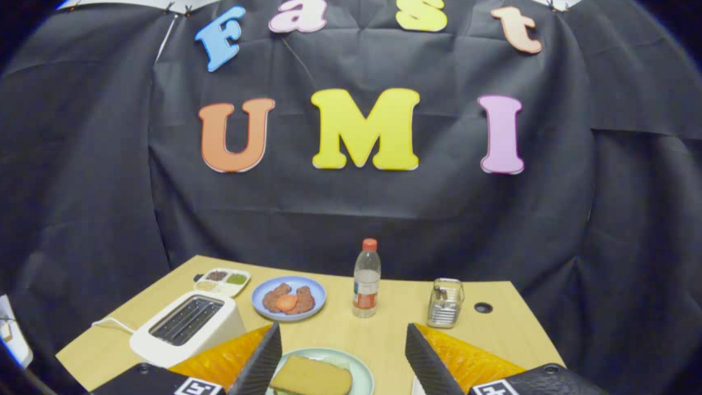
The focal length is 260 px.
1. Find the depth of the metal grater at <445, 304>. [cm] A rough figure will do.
54cm
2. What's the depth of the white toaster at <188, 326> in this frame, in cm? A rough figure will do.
30cm
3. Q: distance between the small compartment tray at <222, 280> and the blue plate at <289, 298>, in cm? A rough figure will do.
25cm
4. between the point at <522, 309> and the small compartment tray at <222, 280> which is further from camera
the small compartment tray at <222, 280>
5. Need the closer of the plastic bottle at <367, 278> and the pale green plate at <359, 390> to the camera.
the pale green plate
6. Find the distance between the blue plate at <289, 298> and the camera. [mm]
622mm
